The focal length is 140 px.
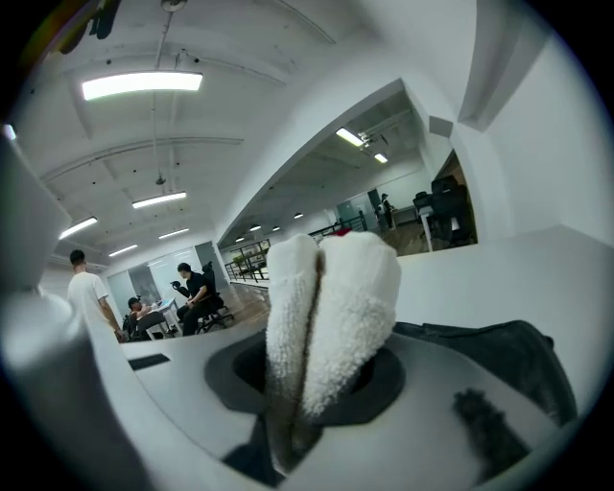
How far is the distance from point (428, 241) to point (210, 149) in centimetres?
471.8

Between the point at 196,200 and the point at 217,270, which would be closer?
the point at 196,200

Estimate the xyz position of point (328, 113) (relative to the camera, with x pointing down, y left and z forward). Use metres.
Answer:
(-1.533, -0.219, 1.300)

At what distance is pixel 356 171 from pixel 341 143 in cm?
179.6

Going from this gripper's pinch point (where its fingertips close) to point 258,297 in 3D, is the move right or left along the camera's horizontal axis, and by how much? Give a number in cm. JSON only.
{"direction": "left", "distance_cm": 119.5}

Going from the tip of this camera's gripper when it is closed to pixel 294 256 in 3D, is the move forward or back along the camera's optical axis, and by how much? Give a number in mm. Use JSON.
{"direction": "back", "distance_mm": 33}

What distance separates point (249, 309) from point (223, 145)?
11.802 feet

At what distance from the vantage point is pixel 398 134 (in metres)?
3.363

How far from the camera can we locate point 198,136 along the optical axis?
6.262 feet

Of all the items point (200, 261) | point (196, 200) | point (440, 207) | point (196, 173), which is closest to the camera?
point (440, 207)

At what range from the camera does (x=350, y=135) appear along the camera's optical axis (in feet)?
8.924

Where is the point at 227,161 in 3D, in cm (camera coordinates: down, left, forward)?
(-227.8, 216.8, 321.4)

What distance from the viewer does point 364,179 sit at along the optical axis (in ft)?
17.523

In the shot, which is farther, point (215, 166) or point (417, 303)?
point (215, 166)

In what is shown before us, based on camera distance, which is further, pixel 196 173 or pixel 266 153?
pixel 196 173

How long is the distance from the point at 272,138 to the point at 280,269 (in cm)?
269.8

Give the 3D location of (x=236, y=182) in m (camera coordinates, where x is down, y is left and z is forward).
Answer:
(-1.625, 1.835, 3.234)

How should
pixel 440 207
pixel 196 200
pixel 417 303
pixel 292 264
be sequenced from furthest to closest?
pixel 196 200 > pixel 440 207 > pixel 417 303 > pixel 292 264

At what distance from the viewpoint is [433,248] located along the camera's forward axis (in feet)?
6.916

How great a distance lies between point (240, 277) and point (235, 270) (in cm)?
34.4

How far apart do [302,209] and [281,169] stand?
296.2 centimetres

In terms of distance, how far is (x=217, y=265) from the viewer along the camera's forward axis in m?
5.446

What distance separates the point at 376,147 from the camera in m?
3.535

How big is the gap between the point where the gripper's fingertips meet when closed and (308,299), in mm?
46

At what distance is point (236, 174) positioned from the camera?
3.127 meters

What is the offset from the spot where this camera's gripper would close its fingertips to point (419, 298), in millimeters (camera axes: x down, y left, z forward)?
(79, -288, 198)

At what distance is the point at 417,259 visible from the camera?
1.703 feet
